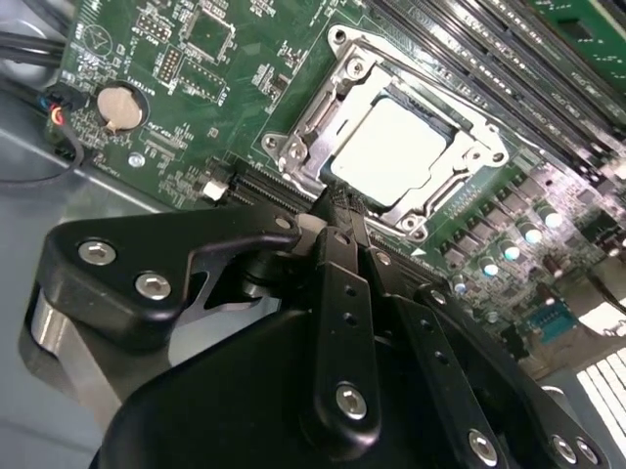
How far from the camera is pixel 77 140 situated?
0.174 m

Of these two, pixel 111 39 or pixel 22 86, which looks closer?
pixel 111 39

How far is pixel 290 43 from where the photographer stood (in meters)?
0.161

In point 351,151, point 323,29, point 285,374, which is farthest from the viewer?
point 351,151

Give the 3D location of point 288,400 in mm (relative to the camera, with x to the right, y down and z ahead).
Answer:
(-4, 28, 66)

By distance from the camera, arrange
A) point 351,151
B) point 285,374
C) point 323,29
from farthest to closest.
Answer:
point 351,151 > point 323,29 > point 285,374

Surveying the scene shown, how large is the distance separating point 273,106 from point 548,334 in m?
0.214

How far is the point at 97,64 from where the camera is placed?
0.169 metres

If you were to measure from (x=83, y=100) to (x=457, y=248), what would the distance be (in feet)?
0.658

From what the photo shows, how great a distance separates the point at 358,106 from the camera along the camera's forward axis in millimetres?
167

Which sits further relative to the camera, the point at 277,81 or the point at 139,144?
the point at 139,144

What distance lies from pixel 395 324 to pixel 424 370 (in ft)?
0.059

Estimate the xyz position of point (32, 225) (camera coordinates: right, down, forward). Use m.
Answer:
(-0.115, -0.003, 0.158)

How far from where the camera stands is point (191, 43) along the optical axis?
163 millimetres

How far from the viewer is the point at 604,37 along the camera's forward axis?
13.2 cm

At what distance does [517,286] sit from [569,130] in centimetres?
9.8

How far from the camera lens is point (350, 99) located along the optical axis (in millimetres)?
166

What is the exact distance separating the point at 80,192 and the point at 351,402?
176mm

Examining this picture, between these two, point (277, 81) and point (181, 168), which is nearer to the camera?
point (277, 81)

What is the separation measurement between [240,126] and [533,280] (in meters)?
0.189

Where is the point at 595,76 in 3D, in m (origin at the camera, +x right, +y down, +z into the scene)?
(0.119, -0.065, 0.161)

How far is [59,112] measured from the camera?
16.3 centimetres

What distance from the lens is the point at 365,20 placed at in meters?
0.155
